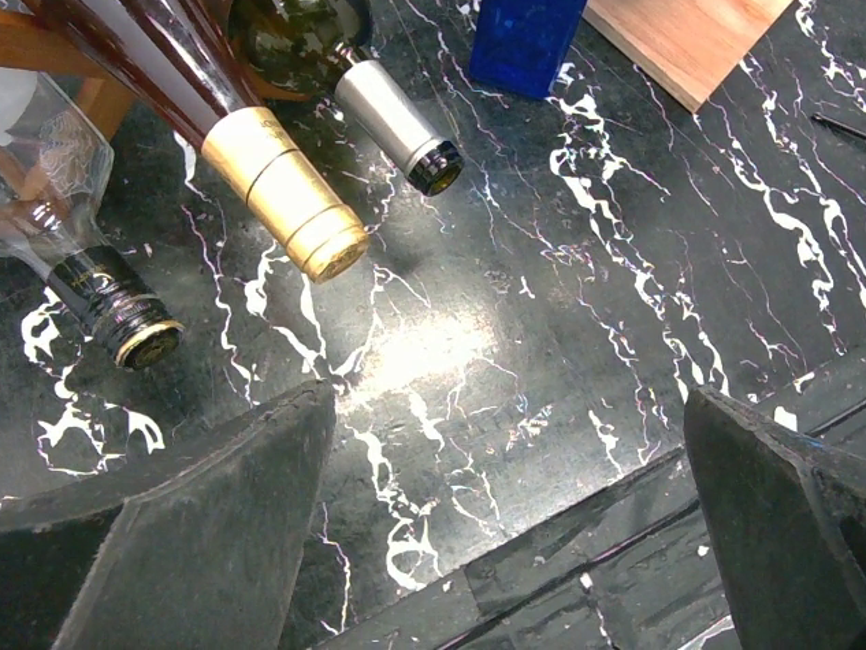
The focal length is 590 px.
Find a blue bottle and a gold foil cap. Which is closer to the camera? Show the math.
Blue bottle: pixel (528, 21), depth ≈ 35.3 cm
Gold foil cap: pixel (251, 151), depth ≈ 20.8 cm
Depths: 20.8 < 35.3
Answer: gold foil cap
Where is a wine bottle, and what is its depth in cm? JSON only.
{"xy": [298, 33], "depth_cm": 28.5}
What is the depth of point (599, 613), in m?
0.34
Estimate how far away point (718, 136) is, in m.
0.45
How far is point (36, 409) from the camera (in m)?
0.29
